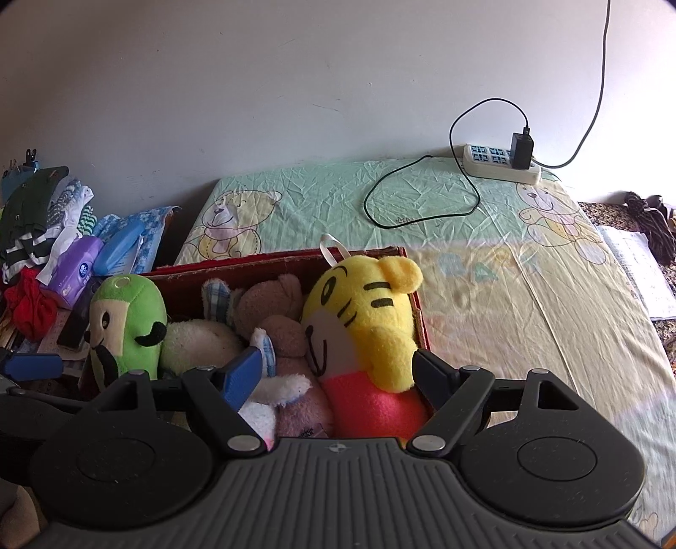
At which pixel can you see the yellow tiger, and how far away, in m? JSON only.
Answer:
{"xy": [363, 313], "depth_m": 0.195}

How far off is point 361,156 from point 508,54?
394mm

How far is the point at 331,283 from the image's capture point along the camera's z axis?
0.222 meters

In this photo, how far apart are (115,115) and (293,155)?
0.439 meters

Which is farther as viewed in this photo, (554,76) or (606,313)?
(554,76)

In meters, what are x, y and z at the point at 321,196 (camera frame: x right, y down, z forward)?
(-0.034, -0.141, 0.560)

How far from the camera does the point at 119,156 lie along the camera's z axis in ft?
1.921

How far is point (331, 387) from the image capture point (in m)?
0.206

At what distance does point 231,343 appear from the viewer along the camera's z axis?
252 mm

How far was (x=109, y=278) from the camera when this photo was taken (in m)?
0.215

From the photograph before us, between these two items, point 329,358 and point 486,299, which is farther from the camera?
point 486,299

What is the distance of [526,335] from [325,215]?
0.357 meters

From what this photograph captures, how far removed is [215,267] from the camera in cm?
27.1

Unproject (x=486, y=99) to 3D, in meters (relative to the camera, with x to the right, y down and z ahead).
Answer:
(0.301, -0.360, 0.525)

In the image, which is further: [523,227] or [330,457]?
[523,227]

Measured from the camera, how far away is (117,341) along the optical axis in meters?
0.190

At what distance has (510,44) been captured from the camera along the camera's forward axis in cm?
42.8

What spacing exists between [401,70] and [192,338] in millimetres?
562
